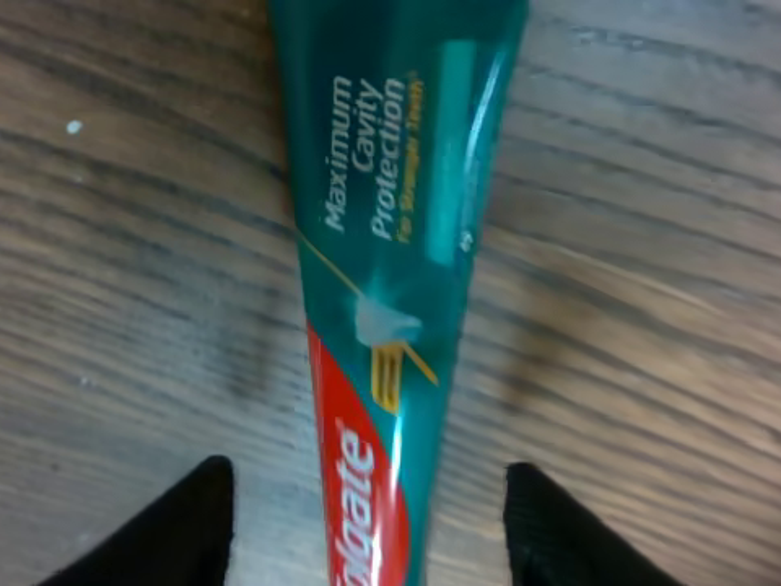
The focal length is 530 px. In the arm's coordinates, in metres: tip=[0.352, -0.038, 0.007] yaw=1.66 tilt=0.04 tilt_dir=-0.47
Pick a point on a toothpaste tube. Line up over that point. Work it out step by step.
Toothpaste tube: pixel (396, 65)
Going straight down, the gripper lands at: (370, 481)
Offset right in the image ~ 0.003 m
Offset up in the image ~ 0.069 m
Image right, in the arm's axes = (cos(yaw), sin(yaw)) = (cos(1.66), sin(1.66)) = (-0.089, 0.996)
Image up, in the arm's axes = (-sin(yaw), cos(yaw)) = (-0.996, -0.089)
Move = offset right * image right + offset up * image up = 0.003 * (-0.089, 0.996) + 0.069 * (-0.996, -0.089) = (-0.069, -0.003) m
Goal = tip + move = (0.352, -0.038) + (-0.069, -0.003) = (0.283, -0.041) m
Length of the move = sqrt((-0.069)**2 + (-0.003)**2) = 0.069 m
Lined up before moving (within 0.02 m)? 0.069 >= 0.02, so no
